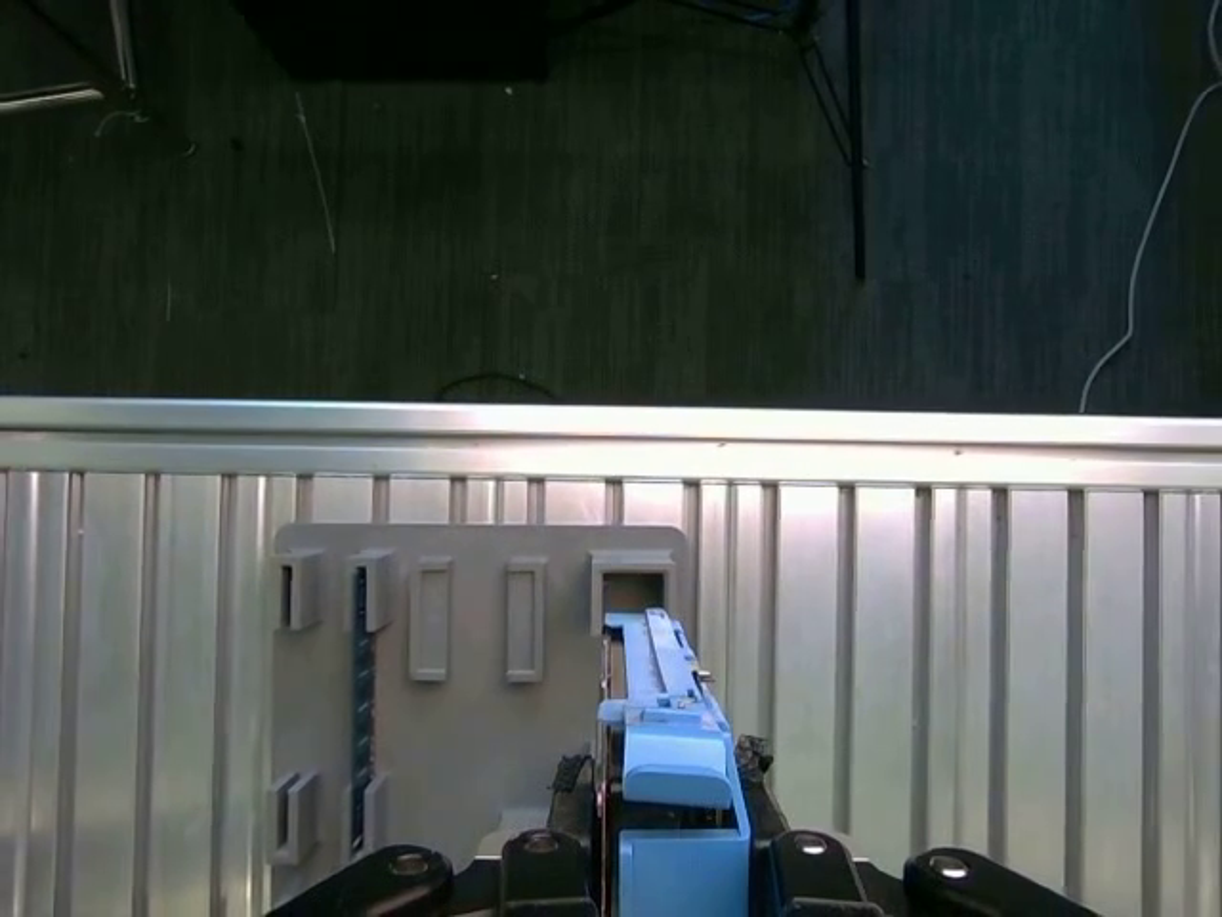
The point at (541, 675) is 16 mm above the table.
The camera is 385 mm above the table.
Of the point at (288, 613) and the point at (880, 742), the point at (880, 742) is lower.
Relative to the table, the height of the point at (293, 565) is 29 mm.
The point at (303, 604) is 25 mm above the table.
